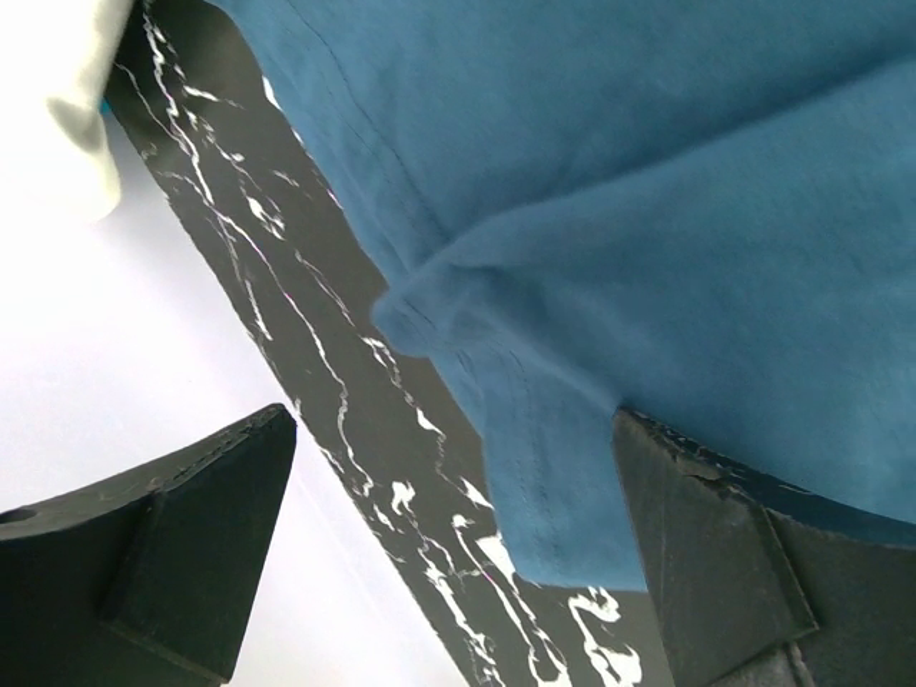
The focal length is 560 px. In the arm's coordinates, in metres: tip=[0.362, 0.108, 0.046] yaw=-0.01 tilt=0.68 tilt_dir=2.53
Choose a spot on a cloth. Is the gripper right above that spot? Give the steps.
Cloth: at (644, 206)
Going straight down, the gripper lands at: (501, 378)
Error right in the picture ≈ 0.035 m
Error up in the picture ≈ 0.059 m
Picture right, in the arm's axes = (cos(yaw), sin(yaw)) = (cos(-0.01), sin(-0.01)) = (1.000, -0.010)
Picture up, in the arm's axes = (-sin(yaw), cos(yaw)) = (0.010, 1.000)
Move = error right × picture right + error up × picture up = 0.035 × (1.000, -0.010) + 0.059 × (0.010, 1.000) = (0.036, 0.059) m
New position = tip + move = (0.362, 0.108) + (0.036, 0.059) = (0.398, 0.167) m
Length of the move = √(0.036² + 0.059²) = 0.069 m
Lined up (within 0.02 m)? 0.069 ≥ 0.02, so no
